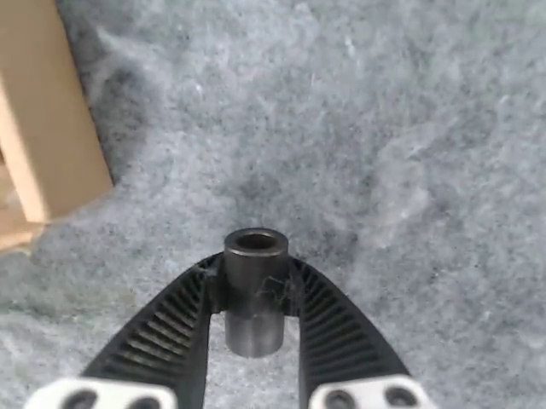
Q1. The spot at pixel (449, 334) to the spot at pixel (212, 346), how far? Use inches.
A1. They're about 3 inches apart.

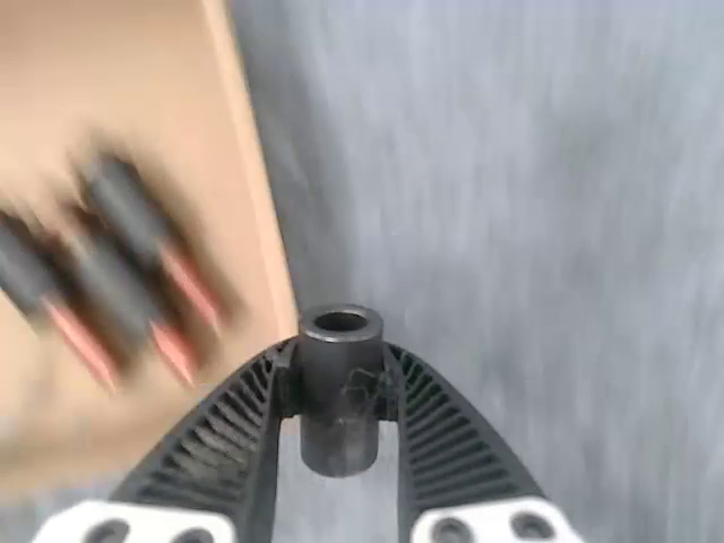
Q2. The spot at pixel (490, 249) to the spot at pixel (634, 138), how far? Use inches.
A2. They're about 3 inches apart.

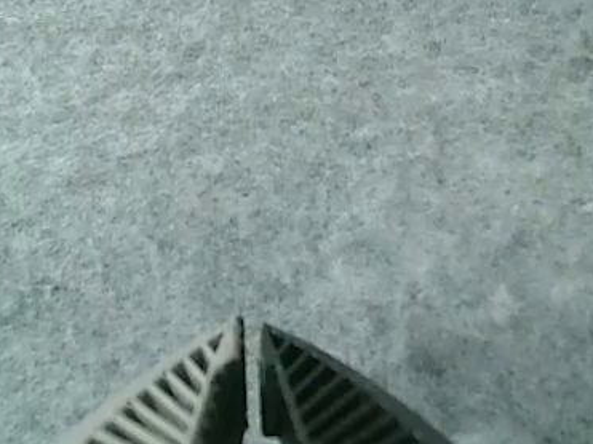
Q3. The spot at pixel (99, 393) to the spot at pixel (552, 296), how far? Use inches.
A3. They're about 5 inches apart.

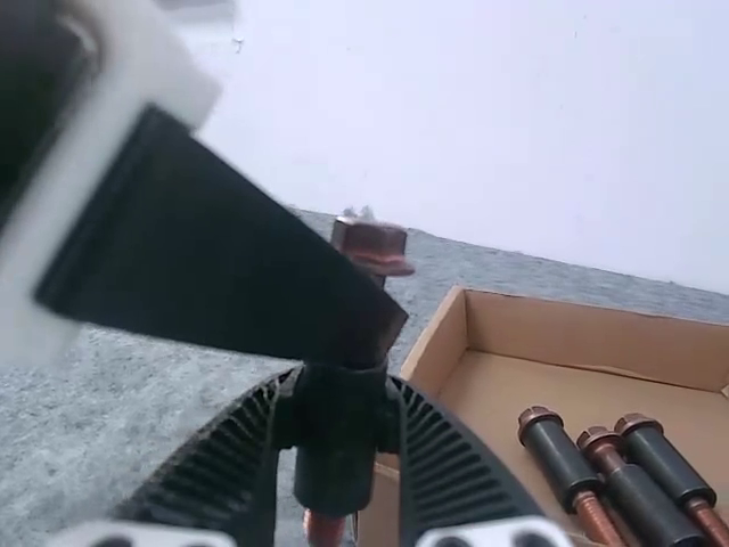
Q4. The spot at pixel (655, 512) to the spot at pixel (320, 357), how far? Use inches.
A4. They're about 6 inches apart.

